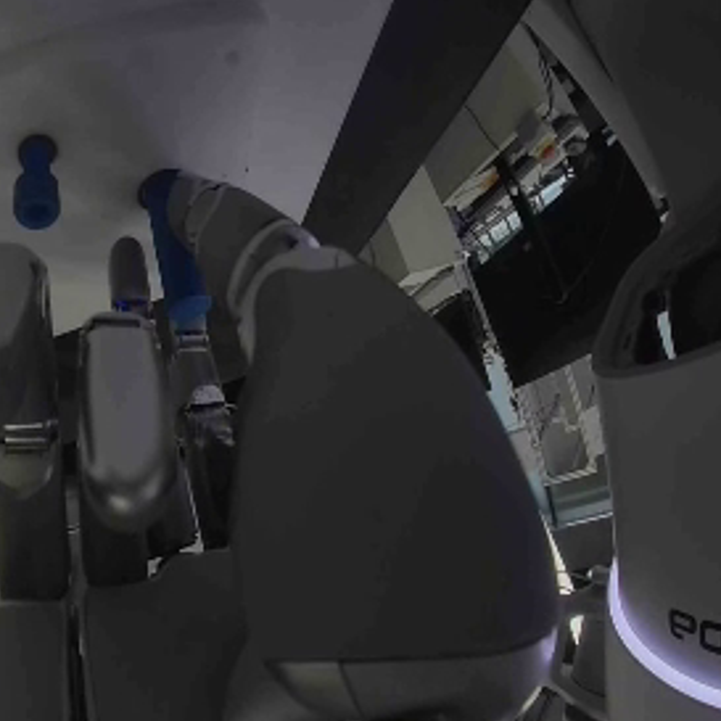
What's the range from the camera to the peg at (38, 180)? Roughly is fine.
Its depth is about 0.06 m.

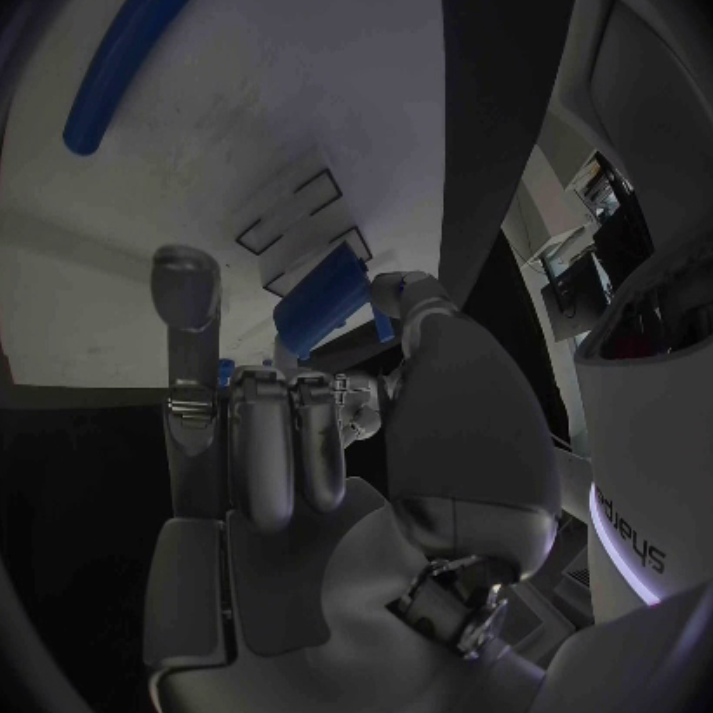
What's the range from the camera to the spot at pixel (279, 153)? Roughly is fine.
Its depth is about 0.08 m.

